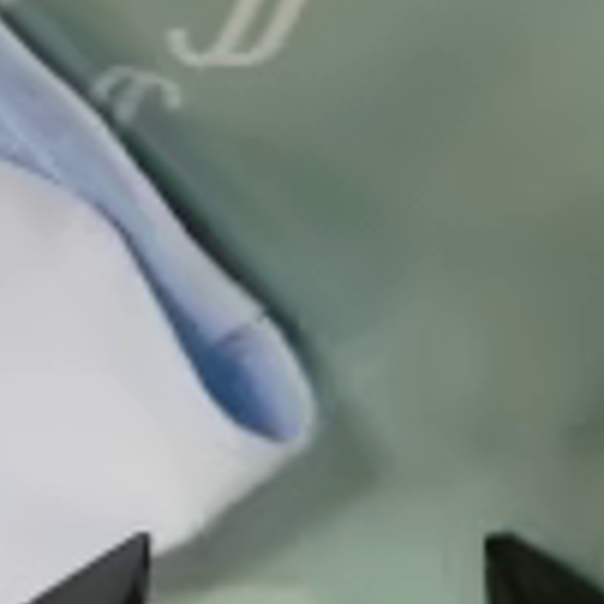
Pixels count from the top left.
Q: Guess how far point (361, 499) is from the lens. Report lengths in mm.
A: 192
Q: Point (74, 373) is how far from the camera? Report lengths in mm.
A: 207
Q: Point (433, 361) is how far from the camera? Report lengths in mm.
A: 170
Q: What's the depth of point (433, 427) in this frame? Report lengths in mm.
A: 176
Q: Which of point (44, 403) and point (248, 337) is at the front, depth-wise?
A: point (248, 337)
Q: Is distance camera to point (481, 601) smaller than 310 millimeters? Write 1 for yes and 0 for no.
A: 1
